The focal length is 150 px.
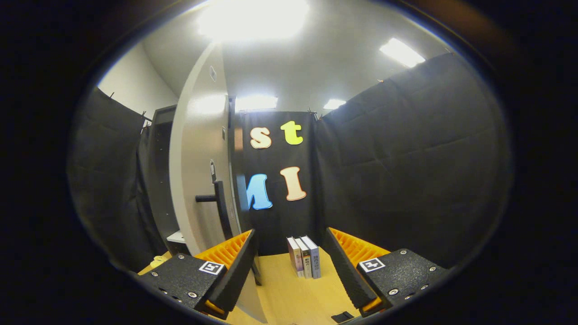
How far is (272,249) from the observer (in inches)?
42.31

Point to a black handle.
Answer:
(220, 206)

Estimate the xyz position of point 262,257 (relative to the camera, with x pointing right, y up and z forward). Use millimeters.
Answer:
(-169, -565, 671)

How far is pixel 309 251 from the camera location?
1.609 feet

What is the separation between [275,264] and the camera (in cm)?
59.5

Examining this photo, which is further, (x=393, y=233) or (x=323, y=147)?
(x=323, y=147)

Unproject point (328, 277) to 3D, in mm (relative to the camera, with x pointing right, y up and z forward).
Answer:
(162, -558, 469)

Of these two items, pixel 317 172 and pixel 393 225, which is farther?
pixel 317 172

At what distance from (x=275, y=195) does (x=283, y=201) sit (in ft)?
0.28

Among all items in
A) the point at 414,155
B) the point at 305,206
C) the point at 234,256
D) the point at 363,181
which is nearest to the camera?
the point at 234,256

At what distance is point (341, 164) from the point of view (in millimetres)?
1075

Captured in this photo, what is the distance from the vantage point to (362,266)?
0.06 metres

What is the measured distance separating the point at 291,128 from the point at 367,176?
0.88m

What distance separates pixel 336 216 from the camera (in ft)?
3.40

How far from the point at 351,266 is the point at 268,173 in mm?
1206

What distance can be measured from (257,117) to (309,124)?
540mm

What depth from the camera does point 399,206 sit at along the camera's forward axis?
0.63 metres

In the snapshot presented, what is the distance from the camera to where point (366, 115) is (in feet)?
2.81
